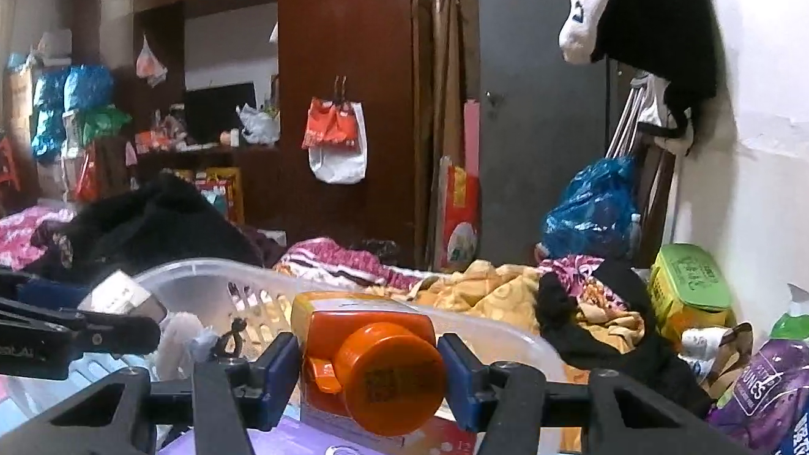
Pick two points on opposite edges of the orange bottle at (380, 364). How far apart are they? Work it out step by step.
Physical size ≈ 4.1 cm
Edges: (303, 364), (443, 364)
Size in the image = 443 - 303 = 140 px
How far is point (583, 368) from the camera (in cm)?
83.9
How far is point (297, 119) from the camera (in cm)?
249.2
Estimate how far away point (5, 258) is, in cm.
129.9
